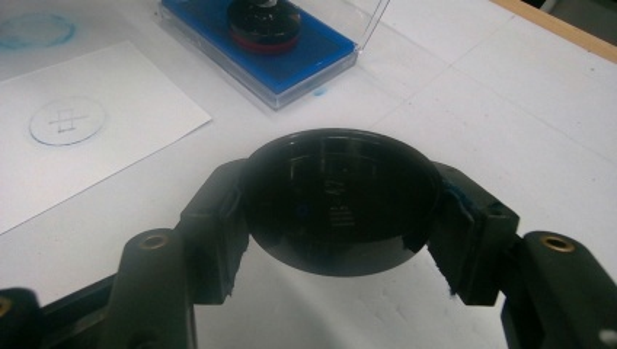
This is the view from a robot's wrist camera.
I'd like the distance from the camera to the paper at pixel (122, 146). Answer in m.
It's roughly 0.181 m from the lens.
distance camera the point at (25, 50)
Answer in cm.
Its depth is about 21.5 cm.
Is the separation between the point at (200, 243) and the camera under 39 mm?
No
